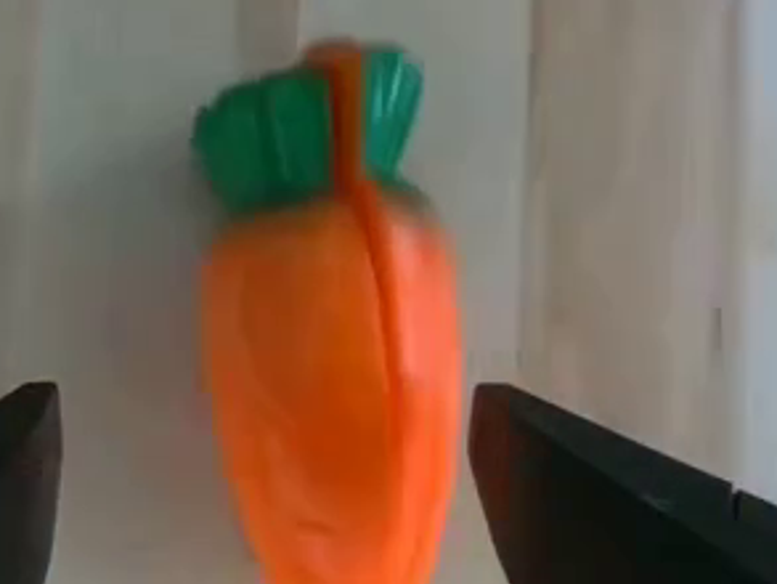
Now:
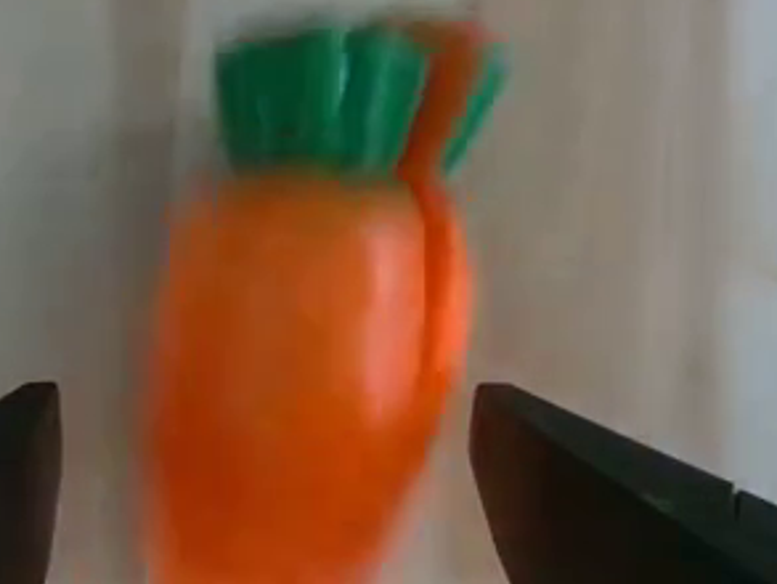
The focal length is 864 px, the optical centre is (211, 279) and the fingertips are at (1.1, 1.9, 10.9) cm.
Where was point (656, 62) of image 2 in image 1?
[685, 70]
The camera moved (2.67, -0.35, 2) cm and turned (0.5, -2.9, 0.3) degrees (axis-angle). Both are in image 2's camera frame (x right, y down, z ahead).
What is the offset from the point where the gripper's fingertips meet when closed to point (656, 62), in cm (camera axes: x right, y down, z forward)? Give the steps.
Match in image 1: (685, 70)
Lens distortion: small
Without the rotation = (685, 70) rotated by (-0.5, 2.9, -0.3) degrees = (741, 69)
Parallax in x = 741 - 656 = 85 px
Pixels from centre = 741 - 211 = 530 px
Depth = (focal length * move right - pixels from centre * move ahead) / parallax = (864 * 2.67 - 530 * 2) / 85 = (2306.88 - 1060) / 85 = 1246.88 / 85 = 14.7 cm
Right of the camera = (x - centre x) * depth / focal length = (656 - 211) * 14.7 / 864 = 7.6 cm
Down from the camera = (y - centre y) * depth / focal length = (62 - 279) * 14.7 / 864 = -3.7 cm
Offset = (right, down, depth) - fingertips = (7.6, -3.7, 14.7) - (1.1, 1.9, 10.9) = (6.5, -5.6, 3.8) cm
Between the fingers? no
